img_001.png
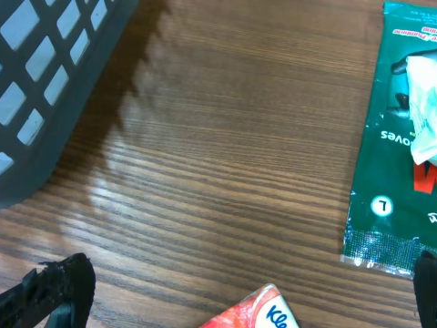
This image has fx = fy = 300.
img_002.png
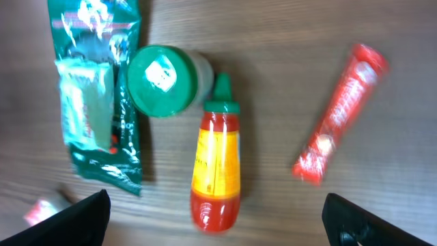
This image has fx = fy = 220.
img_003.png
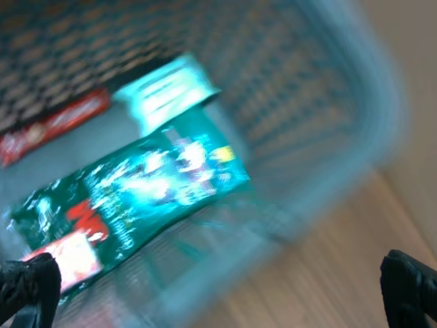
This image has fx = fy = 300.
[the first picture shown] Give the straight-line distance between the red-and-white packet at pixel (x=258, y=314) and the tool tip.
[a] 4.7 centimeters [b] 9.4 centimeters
b
